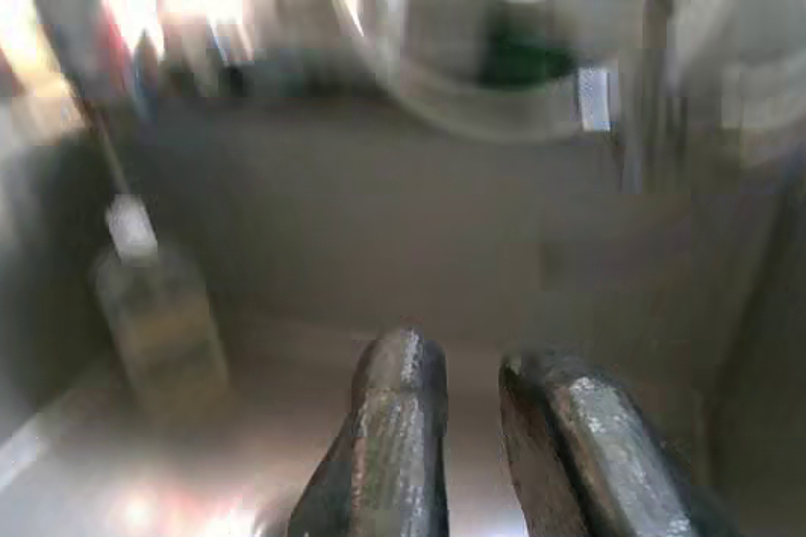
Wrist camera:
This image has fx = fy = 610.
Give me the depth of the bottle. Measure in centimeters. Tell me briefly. The estimated depth of the bottle from the camera is 46.5 cm.
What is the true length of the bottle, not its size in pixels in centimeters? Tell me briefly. Physically, the bottle is about 19.5 cm in length.
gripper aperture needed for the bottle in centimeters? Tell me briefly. The estimated width of the bottle is 7.9 cm.
